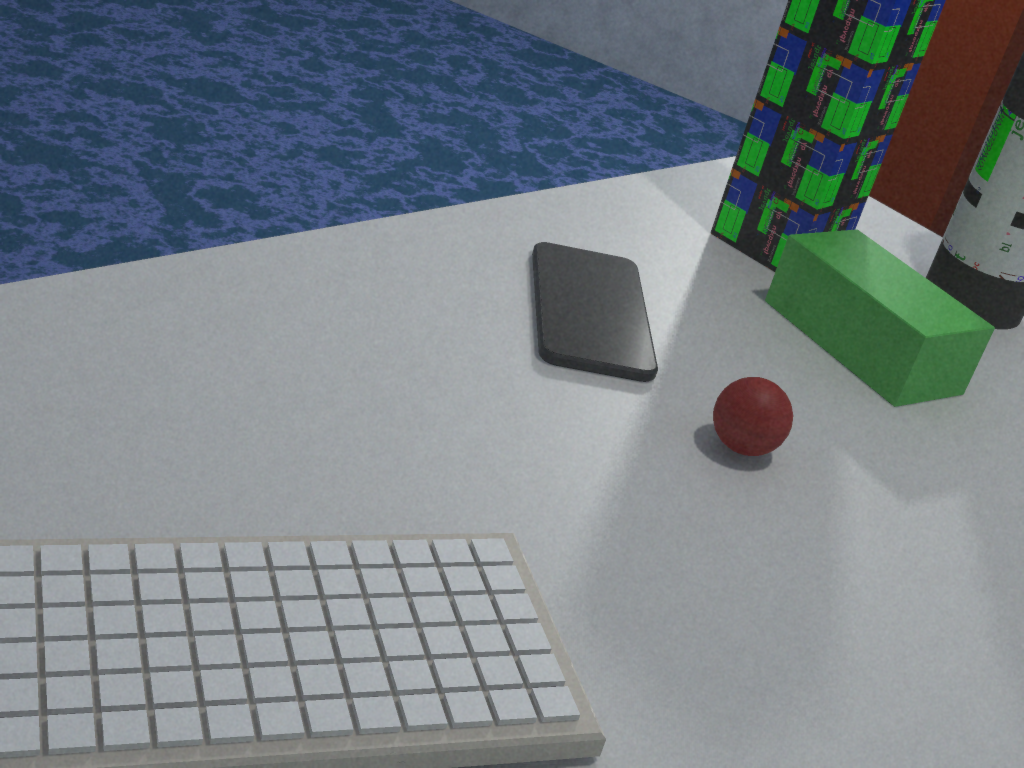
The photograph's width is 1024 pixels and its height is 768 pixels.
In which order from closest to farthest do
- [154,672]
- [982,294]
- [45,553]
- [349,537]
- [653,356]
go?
[154,672]
[45,553]
[349,537]
[653,356]
[982,294]

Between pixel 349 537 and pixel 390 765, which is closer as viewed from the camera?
pixel 390 765

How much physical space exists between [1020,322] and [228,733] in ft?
2.395

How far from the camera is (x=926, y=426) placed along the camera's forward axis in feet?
2.890

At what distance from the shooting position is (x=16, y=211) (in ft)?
7.320

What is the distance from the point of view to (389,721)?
1.797 ft

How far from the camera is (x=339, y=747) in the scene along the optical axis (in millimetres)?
535

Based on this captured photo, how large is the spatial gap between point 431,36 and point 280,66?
0.512m

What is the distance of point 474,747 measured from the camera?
1.813 ft

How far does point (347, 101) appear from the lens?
9.596 ft

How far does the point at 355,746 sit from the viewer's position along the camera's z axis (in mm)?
537

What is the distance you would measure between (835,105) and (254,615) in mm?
573

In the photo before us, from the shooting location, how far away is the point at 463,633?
604 millimetres

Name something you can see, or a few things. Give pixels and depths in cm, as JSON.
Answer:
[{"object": "box", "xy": [878, 316], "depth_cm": 89.4}, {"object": "ball", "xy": [753, 416], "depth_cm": 77.5}]

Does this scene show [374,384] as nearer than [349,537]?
No

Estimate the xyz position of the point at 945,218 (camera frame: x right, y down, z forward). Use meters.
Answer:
(0.845, -0.323, 2.749)

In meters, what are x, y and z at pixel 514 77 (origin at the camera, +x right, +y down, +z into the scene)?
(0.006, -0.712, 3.278)

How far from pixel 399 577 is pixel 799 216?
49.4cm
